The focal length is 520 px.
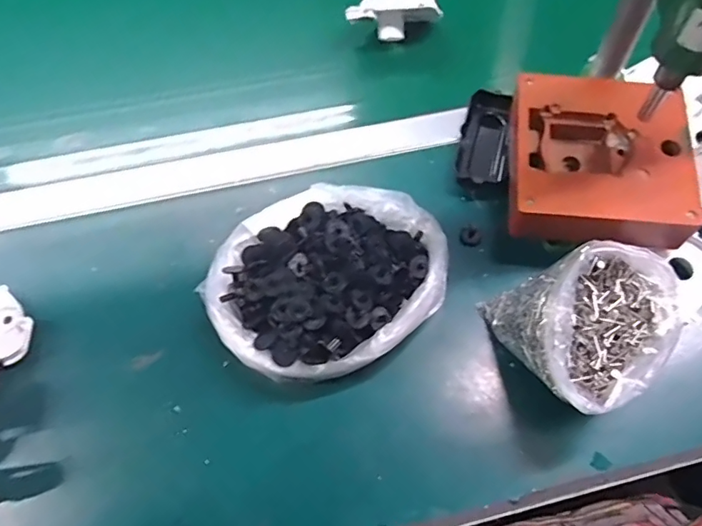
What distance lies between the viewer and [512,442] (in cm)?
40.9

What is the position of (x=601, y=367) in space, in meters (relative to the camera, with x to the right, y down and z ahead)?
(0.175, 0.072, 0.344)

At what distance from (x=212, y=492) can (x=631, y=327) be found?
1.106 feet

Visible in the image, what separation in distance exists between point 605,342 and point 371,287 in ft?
0.58

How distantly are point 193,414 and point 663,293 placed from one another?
1.223 feet

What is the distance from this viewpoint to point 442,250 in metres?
0.45

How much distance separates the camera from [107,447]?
42.8 centimetres

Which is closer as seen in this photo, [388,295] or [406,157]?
[388,295]

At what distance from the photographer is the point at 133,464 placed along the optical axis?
0.42 meters

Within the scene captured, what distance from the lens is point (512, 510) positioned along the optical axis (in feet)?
1.23

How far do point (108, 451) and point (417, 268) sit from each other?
0.935 ft

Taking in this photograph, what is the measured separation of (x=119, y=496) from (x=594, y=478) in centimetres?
36.4

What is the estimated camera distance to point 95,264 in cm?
50.5

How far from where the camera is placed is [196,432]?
428 mm

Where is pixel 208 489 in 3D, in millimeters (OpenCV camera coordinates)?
(-109, 176, 411)

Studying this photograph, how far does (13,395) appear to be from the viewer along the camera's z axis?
1.491ft

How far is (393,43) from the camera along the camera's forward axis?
61.3 cm

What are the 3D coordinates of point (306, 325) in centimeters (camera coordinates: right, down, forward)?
(-3.3, 4.9, 40.8)

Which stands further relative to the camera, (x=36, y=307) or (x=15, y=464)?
(x=36, y=307)

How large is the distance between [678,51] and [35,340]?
0.54 m

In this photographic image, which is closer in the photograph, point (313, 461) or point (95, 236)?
point (313, 461)
